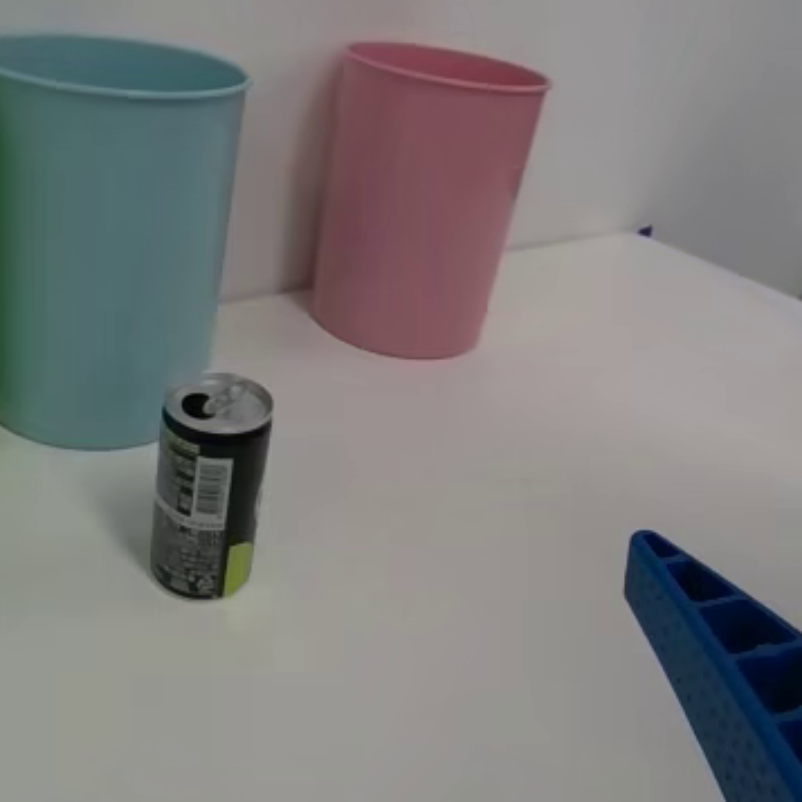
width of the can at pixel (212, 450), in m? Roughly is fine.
about 0.05 meters
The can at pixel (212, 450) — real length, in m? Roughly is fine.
about 0.11 meters
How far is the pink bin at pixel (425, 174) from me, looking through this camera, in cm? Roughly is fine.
about 65 centimeters
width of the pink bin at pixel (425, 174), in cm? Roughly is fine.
about 14 centimeters
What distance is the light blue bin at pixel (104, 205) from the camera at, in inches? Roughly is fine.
about 19 inches
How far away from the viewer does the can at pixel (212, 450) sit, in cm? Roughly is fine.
about 40 centimeters
